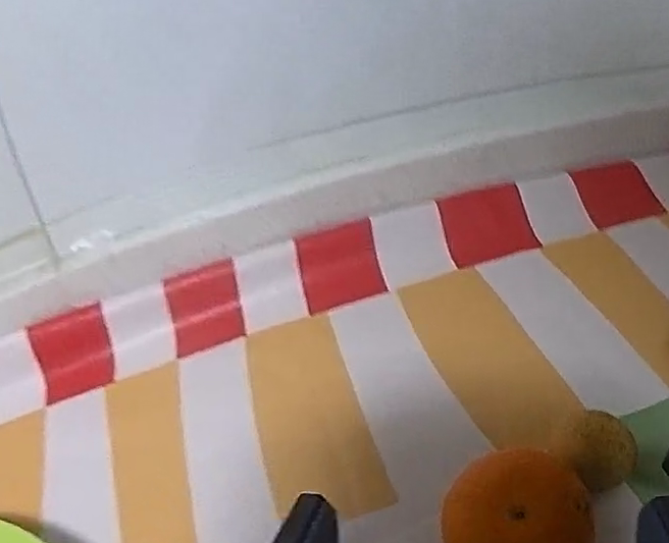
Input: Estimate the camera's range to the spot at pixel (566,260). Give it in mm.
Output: It's roughly 274 millimetres from the lens.
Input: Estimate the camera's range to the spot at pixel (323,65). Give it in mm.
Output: It's roughly 275 millimetres from the lens.
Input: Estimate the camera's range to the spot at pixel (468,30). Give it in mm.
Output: It's roughly 280 millimetres from the lens.
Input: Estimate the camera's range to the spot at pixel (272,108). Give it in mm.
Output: It's roughly 281 millimetres from the lens.
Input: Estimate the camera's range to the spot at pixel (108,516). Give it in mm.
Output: It's roughly 207 millimetres from the lens.
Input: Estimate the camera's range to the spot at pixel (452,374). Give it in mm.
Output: It's roughly 229 millimetres from the lens.
